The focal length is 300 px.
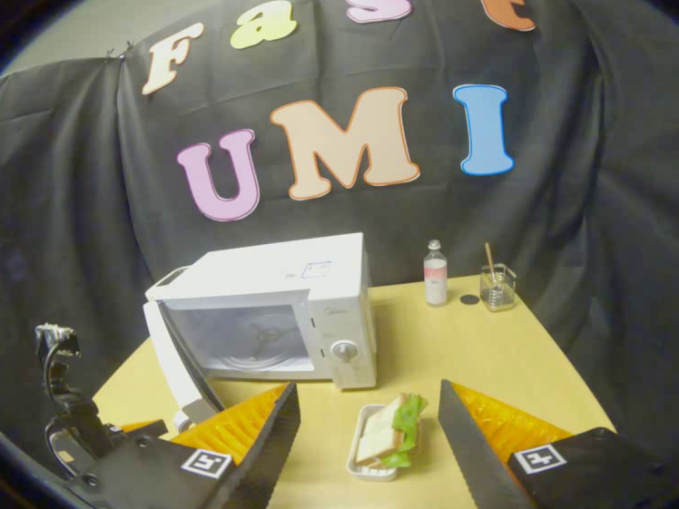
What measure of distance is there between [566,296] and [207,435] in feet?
3.714

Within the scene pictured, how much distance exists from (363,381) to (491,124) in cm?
78.1

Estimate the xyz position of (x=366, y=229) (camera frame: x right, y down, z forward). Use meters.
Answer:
(0.077, -0.084, 0.838)

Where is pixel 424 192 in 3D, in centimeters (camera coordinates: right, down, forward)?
(23.1, -19.6, 76.4)

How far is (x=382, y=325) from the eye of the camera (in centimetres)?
71.7

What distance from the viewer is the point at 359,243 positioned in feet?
2.071

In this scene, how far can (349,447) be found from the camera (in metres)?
0.380

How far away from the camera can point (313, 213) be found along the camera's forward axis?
84.3 cm

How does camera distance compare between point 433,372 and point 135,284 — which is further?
point 135,284

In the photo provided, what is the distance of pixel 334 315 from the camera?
437mm

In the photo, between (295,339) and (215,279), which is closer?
(215,279)

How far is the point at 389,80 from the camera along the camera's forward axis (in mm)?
635

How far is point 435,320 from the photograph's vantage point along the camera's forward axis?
690 mm

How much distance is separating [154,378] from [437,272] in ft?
2.749

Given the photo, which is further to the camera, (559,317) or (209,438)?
(559,317)

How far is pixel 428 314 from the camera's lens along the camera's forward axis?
2.369ft

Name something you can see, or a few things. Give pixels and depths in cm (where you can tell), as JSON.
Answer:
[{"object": "wooden table", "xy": [513, 368], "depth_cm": 46.9}, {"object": "small white tray", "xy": [368, 471], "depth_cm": 31.4}, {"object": "small bottle", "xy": [436, 272], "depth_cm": 71.9}, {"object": "white microwave", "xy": [277, 295], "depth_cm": 46.5}, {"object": "open door", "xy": [177, 374]}, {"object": "stick", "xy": [489, 256], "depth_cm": 72.5}]

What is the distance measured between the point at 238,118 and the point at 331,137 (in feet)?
1.003
